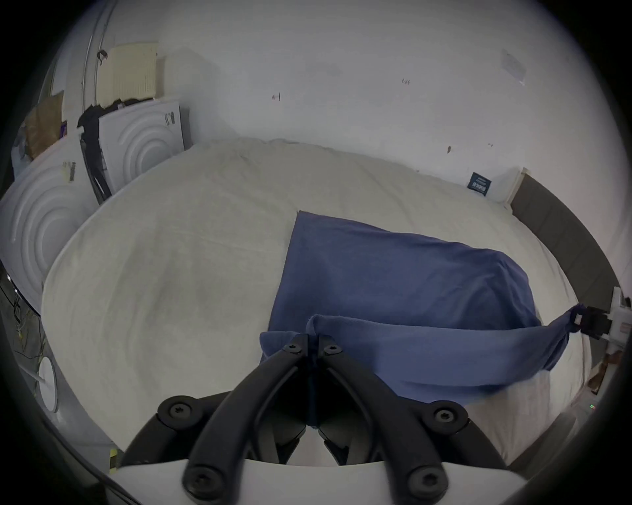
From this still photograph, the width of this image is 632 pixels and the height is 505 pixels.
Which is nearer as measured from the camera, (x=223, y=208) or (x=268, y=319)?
(x=268, y=319)

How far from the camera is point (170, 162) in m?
0.569

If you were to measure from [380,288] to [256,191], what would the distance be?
1.134 ft

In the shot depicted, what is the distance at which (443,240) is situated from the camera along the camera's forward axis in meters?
0.377

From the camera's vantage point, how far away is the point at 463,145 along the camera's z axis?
721 mm

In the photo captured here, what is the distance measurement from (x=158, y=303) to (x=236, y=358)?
143 millimetres

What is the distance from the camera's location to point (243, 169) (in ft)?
1.685

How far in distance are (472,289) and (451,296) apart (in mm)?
59

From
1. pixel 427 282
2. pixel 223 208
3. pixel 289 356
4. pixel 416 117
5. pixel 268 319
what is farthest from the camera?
pixel 416 117

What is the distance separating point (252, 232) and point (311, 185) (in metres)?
0.234

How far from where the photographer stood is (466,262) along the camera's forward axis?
30.9 cm

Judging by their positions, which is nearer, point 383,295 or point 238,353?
point 238,353

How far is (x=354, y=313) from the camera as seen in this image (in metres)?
0.228

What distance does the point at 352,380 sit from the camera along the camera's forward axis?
0.062m

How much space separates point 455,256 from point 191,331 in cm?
46.6

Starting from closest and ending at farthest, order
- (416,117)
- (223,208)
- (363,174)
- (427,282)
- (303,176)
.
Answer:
(427,282) < (223,208) < (303,176) < (363,174) < (416,117)

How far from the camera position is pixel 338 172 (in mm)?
576

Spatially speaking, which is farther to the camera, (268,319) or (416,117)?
(416,117)

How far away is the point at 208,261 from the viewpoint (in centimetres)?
25.9

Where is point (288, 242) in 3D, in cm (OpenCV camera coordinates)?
(-4.6, -1.9, 30.7)

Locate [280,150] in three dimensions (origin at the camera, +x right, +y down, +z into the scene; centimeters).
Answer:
(-15.2, -44.0, 71.2)

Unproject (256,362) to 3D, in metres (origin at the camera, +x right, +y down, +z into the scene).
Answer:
(-0.064, 0.118, 0.174)

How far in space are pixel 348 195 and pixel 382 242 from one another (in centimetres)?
18.6
